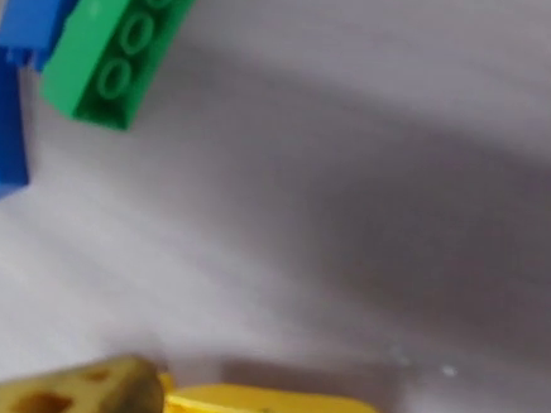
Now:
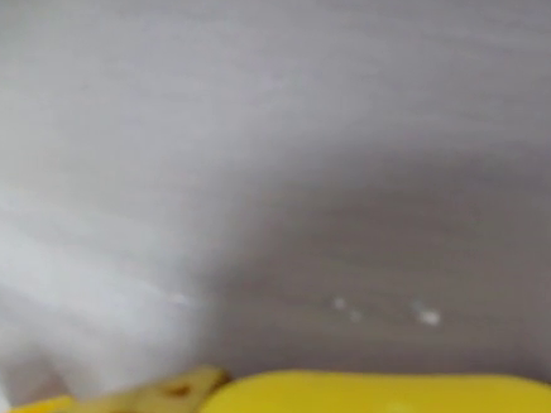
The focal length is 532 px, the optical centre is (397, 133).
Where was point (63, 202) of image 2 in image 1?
[209, 241]
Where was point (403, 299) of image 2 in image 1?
[427, 356]
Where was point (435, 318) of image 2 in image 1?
[443, 373]
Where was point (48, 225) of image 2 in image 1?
[191, 252]
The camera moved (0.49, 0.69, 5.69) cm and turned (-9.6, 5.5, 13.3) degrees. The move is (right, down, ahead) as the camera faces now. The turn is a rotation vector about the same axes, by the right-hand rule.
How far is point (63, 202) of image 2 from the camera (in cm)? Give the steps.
In image 1: (209, 241)
Lens distortion: too large to triangulate
Depth by eye ≈ 9.5 cm
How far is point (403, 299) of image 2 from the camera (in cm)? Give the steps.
In image 1: (427, 356)
Lens distortion: too large to triangulate
Depth by eye ≈ 9.3 cm
